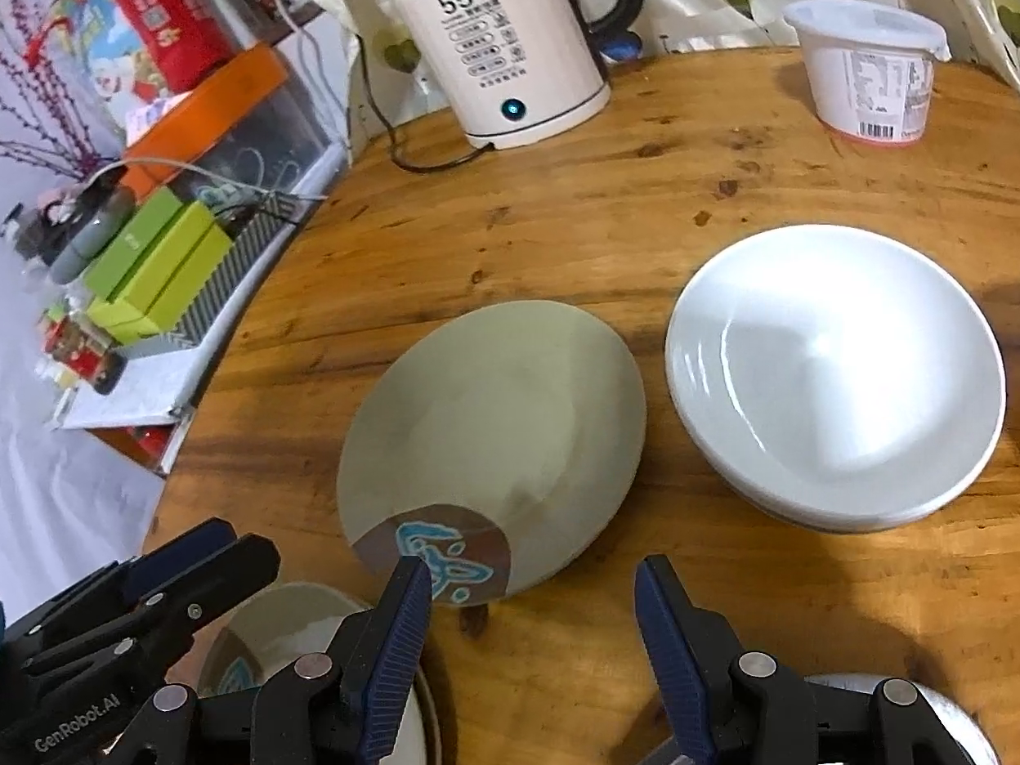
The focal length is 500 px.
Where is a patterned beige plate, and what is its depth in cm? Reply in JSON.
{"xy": [489, 439], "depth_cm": 22.5}
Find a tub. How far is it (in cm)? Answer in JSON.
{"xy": [865, 71], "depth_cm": 19.4}
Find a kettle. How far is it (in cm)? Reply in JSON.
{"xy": [505, 38], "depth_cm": 29.6}
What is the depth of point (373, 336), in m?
0.317
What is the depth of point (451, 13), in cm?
27.7
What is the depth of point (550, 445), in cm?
21.0
